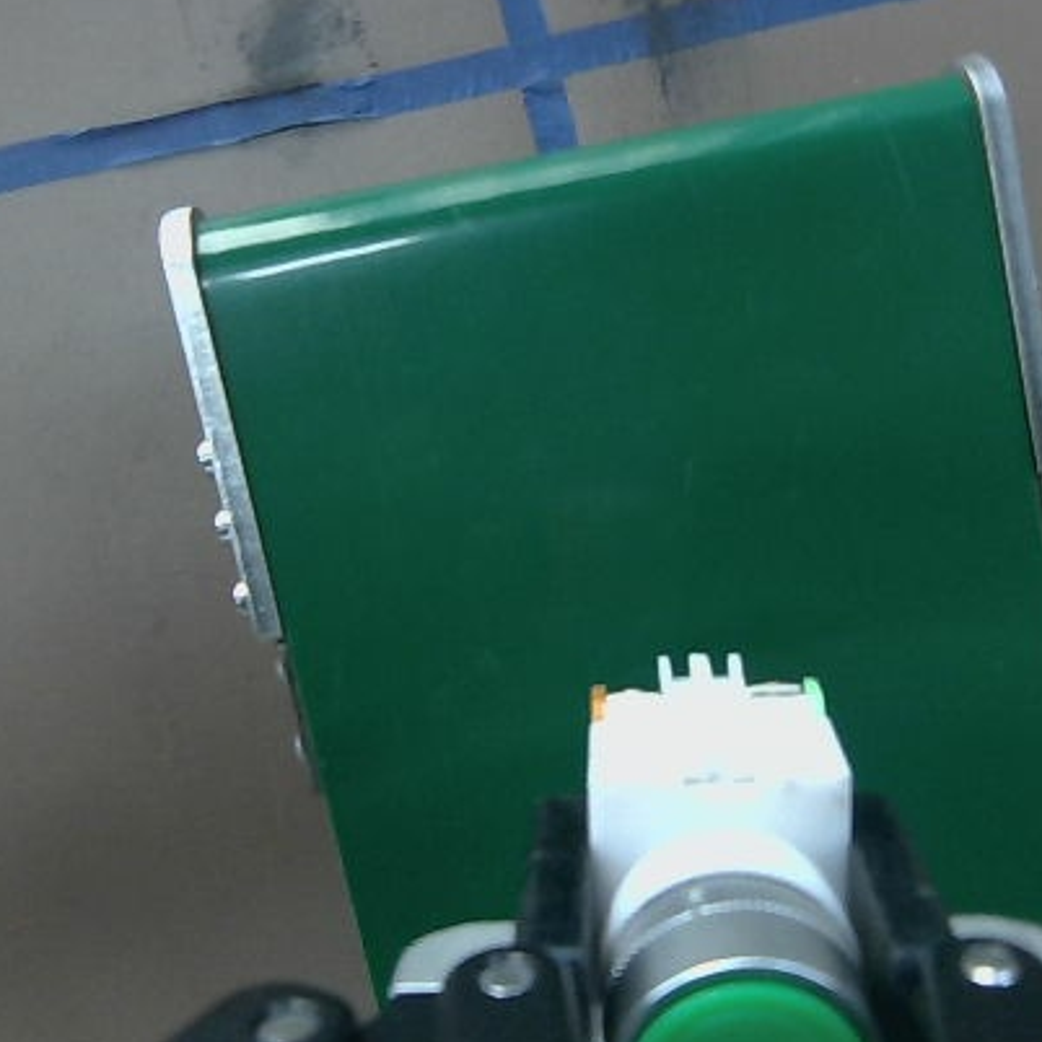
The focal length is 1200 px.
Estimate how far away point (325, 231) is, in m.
0.211
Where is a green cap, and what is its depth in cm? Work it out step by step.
Pixel: (752, 1022)
Edge pixels: (654, 1017), (843, 1017)
Apparent size = 843 - 654 = 189 px
Actual size ~ 1.7 cm
Depth = focal length * actual size / apparent size = 1200 * 1.7 / 189 = 10.8 cm
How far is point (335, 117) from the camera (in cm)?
27.4
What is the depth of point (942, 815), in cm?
23.2
